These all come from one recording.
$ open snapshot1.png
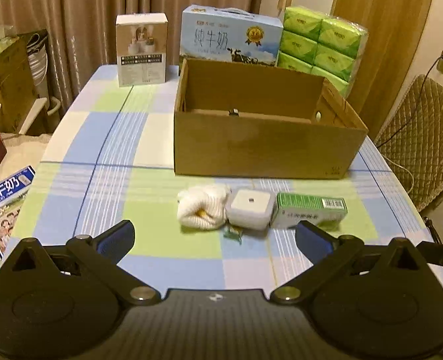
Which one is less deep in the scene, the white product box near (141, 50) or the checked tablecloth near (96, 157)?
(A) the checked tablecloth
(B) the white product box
A
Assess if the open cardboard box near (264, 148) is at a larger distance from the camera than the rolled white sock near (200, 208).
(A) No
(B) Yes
B
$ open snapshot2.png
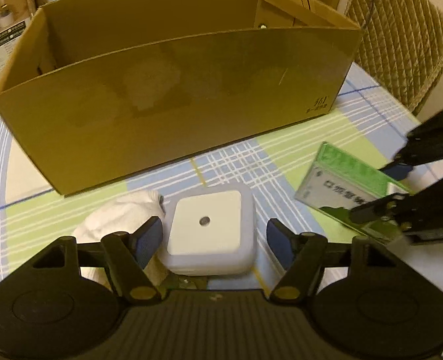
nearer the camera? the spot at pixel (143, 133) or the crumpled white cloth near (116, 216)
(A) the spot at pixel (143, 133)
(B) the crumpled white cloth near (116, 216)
B
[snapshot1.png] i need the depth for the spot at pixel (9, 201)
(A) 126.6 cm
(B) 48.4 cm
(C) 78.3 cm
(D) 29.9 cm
B
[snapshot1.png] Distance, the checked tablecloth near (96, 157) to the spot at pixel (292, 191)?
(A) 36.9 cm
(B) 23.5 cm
A
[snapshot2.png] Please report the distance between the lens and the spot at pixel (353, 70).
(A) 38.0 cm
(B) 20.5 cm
A
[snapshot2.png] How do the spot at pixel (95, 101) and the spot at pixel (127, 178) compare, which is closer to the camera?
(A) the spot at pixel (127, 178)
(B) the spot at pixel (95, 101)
B
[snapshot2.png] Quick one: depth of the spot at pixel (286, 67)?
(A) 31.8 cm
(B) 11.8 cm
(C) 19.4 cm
C
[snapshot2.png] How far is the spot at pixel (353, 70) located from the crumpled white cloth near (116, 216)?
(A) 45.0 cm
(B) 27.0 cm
A
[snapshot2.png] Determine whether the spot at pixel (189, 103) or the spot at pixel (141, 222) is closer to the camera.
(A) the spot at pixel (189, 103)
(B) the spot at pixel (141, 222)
B
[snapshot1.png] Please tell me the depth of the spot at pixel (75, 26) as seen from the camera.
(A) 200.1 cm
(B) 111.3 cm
B
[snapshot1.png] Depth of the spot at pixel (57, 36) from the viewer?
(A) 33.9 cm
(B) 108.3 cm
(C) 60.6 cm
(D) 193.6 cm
B
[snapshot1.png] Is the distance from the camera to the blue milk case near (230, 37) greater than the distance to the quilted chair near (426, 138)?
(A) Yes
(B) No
B
